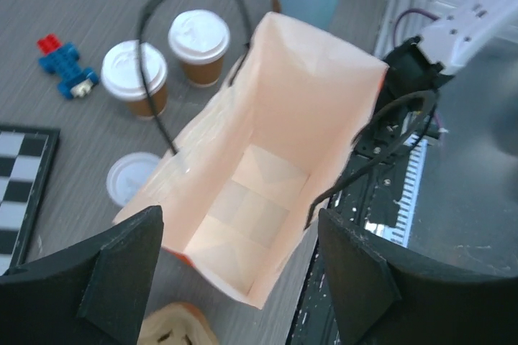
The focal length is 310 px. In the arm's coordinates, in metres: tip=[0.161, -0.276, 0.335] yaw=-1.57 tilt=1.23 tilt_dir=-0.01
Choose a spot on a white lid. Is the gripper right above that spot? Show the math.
White lid: pixel (198, 32)
Going straight down, the gripper lands at: (231, 262)
Gap right in the picture ≈ -0.055 m
Gap up in the picture ≈ 0.318 m
Picture right, in the arm's axes = (cos(yaw), sin(yaw)) = (cos(-1.57), sin(-1.57)) = (0.001, -1.000)
Picture up, in the arm's axes = (-sin(yaw), cos(yaw)) = (1.000, 0.001)
Move = gap right × picture right + gap up × picture up = -0.055 × (0.001, -1.000) + 0.318 × (1.000, 0.001) = (0.318, 0.055) m
Target = tip + move = (0.161, -0.276) + (0.318, 0.055) = (0.479, -0.221) m
Length of the move = √(0.318² + 0.055²) = 0.323 m
Lined up (within 0.02 m)? 0.323 ≥ 0.02, so no
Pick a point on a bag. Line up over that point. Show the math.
Bag: pixel (260, 158)
Going straight down, the gripper lands at: (231, 262)
Gap right in the picture ≈ 0.044 m
Gap up in the picture ≈ 0.164 m
Picture right, in the arm's axes = (cos(yaw), sin(yaw)) = (cos(-1.57), sin(-1.57)) = (0.001, -1.000)
Picture up, in the arm's axes = (-sin(yaw), cos(yaw)) = (1.000, 0.001)
Move = gap right × picture right + gap up × picture up = 0.044 × (0.001, -1.000) + 0.164 × (1.000, 0.001) = (0.164, -0.044) m
Target = tip + move = (0.161, -0.276) + (0.164, -0.044) = (0.325, -0.320) m
Length of the move = √(0.164² + (-0.044)²) = 0.170 m
Lined up before moving (within 0.02 m)? 0.170 ≥ 0.02, so no
